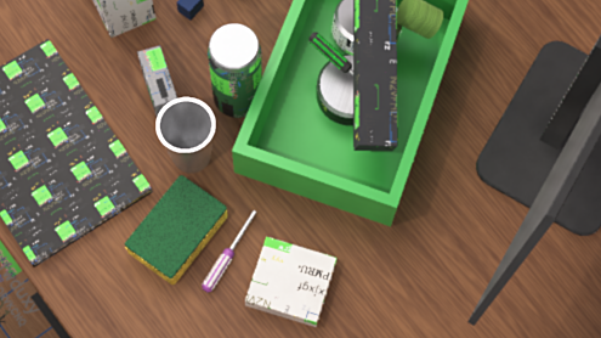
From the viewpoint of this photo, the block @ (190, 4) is 1.47 m away.
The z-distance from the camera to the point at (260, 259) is 1.37 m.
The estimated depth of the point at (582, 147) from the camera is 0.89 m.
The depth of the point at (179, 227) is 1.37 m.
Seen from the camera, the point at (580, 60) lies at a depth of 1.48 m.
